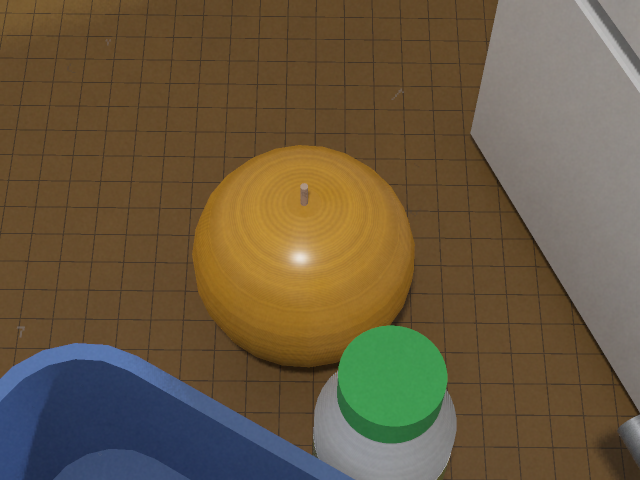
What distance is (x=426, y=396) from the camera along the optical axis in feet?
1.096

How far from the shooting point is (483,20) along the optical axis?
0.540 metres

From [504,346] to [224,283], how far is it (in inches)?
4.57

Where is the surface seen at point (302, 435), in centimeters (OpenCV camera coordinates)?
(-0.6, 7.0, 44.4)

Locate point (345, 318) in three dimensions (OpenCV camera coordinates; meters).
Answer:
(0.008, 0.026, 0.409)

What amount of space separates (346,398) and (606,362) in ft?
0.528

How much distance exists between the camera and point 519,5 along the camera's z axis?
416 millimetres

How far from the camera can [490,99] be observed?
46.9cm

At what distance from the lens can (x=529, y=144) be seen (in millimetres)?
450

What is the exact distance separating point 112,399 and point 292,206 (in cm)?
8.6

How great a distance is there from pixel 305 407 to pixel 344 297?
0.206ft

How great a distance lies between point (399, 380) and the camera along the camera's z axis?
33.6 centimetres

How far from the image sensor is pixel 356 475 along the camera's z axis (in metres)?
0.355

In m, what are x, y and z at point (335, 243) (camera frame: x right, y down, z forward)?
(0.005, 0.001, 0.403)

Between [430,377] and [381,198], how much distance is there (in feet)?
0.320

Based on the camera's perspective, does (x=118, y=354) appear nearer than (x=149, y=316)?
Yes

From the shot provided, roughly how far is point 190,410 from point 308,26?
0.740 feet

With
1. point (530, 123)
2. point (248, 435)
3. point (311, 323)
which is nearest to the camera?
point (248, 435)

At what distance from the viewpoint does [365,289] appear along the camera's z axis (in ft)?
1.337

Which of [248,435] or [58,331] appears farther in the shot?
[58,331]

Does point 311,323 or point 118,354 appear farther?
point 311,323

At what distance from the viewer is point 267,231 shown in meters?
0.404

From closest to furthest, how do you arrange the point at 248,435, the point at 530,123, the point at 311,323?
the point at 248,435, the point at 311,323, the point at 530,123
